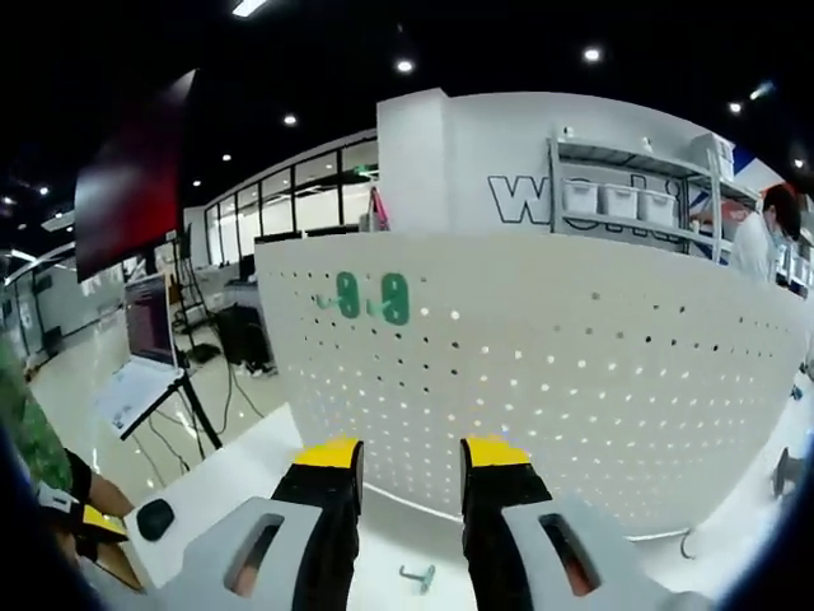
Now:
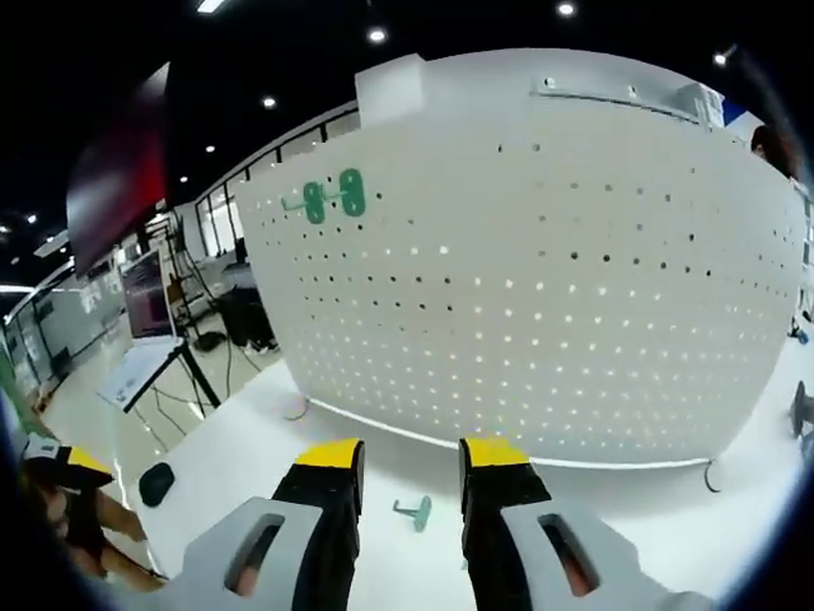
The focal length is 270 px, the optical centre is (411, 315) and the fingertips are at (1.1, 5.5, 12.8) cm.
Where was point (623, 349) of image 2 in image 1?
[623, 421]
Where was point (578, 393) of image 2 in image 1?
[572, 459]
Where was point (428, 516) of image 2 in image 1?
[432, 580]
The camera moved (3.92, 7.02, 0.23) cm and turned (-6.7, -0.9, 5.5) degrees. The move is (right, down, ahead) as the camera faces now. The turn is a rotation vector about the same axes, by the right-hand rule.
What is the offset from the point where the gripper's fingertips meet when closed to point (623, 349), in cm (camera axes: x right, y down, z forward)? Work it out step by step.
Same point in image 1: (623, 421)
Lens distortion: too large to triangulate
Depth by eye ≈ 17.3 cm
Right of the camera ≈ 17.8 cm
Down from the camera ≈ 2.9 cm
From the fingertips = (right, down, depth) - fingertips = (17.8, 2.9, 17.3) - (1.1, 5.5, 12.8) = (16.7, -2.6, 4.5) cm
Between the fingers? no
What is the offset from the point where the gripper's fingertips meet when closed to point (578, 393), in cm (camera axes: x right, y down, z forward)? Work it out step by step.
Same point in image 1: (572, 459)
Lens distortion: too large to triangulate
Depth by eye ≈ 21.2 cm
Right of the camera ≈ 15.8 cm
Down from the camera ≈ 7.5 cm
From the fingertips = (right, down, depth) - fingertips = (15.8, 7.5, 21.2) - (1.1, 5.5, 12.8) = (14.7, 2.0, 8.4) cm
Between the fingers? no
